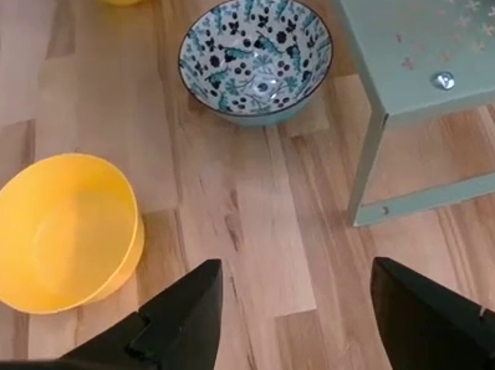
Where does the yellow bowl at (61, 230) sit, left or right, with respect to the gripper?
left
For the gripper to line up with the patterned bowl at (254, 54), what vertical move in the gripper's own frame is needed? I need it in centimetres.
5.7 up
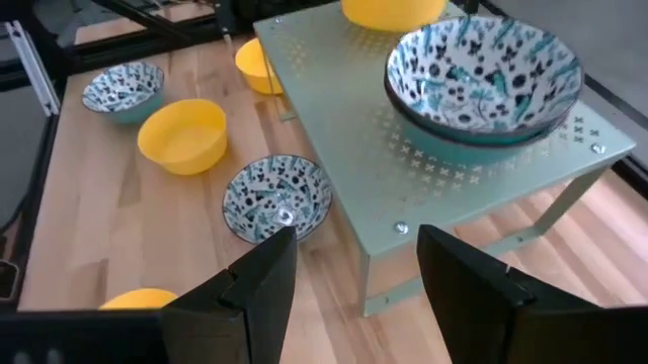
Where does the pale green perforated metal stand at (399, 186) sit, left or right, with respect to the gripper?
right
For the gripper to line up with the patterned bowl at (484, 74), what vertical move in the gripper's own frame is needed? I need it in centimetres.
4.6 up
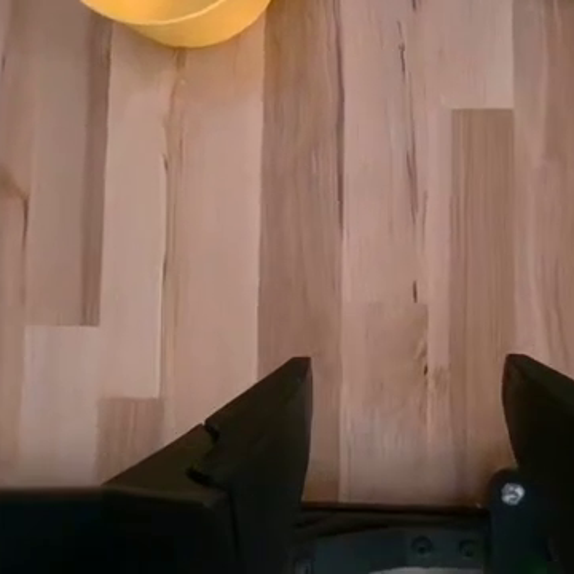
Where does the yellow bowl at (184, 32) sit, left or right, with respect to the gripper?
left
For the gripper to line up with the yellow bowl at (184, 32), what vertical move in the gripper's own frame is needed? I need it in centimetres.
8.5 up
